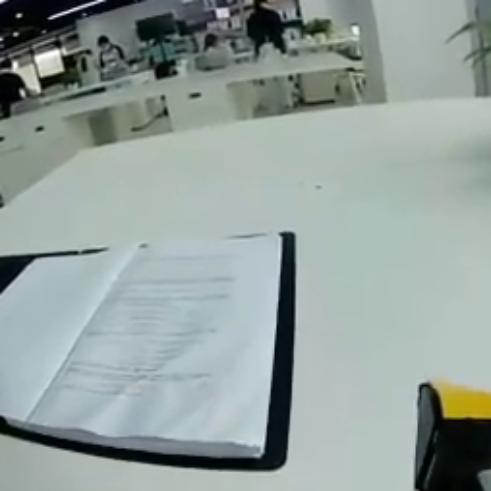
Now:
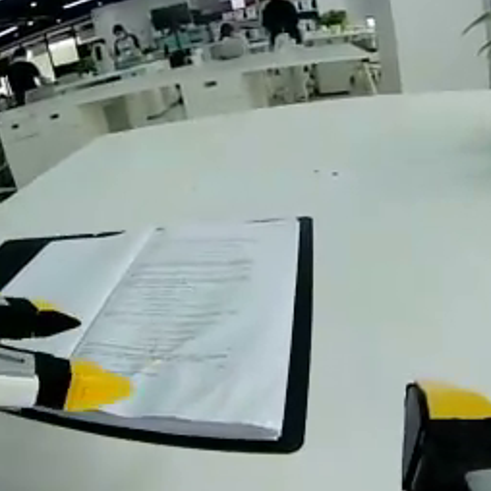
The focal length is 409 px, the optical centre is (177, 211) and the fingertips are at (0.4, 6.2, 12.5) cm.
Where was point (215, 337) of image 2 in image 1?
[198, 355]
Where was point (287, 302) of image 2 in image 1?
[269, 319]
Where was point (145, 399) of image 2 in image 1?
[130, 418]
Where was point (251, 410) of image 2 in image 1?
[235, 428]
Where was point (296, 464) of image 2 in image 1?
[283, 480]
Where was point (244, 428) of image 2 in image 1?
[228, 446]
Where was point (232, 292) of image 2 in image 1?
[215, 310]
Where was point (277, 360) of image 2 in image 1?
[260, 378]
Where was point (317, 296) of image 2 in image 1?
[299, 315]
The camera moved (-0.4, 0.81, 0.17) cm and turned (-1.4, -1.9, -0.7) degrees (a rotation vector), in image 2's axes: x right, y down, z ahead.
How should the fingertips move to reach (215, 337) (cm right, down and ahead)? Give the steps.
In image 1: (198, 355)
Lens distortion: small
With the camera's turn undone = (198, 355) rotated by (1.4, 1.9, 0.7) degrees = (210, 344)
Disparity in y = 344 - 337 = 7 px, too small to triangulate
Depth by eye ≈ 31.8 cm
Right of the camera ≈ 3.1 cm
Down from the camera ≈ 10.2 cm
From the fingertips = (right, down, depth) - fingertips = (3.1, 10.2, 31.8) - (0.4, 6.2, 12.5) = (2.7, 4.0, 19.3) cm
Between the fingers? no
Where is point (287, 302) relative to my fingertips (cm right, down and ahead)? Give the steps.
In image 1: (269, 319)
Lens distortion: small
With the camera's turn undone = (269, 319) rotated by (1.4, 1.9, 0.7) degrees = (281, 310)
Disparity in y = 310 - 302 = 8 px, too small to triangulate
Depth by eye ≈ 33.9 cm
Right of the camera ≈ 9.5 cm
Down from the camera ≈ 7.9 cm
From the fingertips = (right, down, depth) - fingertips = (9.5, 7.9, 33.9) - (0.4, 6.2, 12.5) = (9.1, 1.7, 21.4) cm
Between the fingers? no
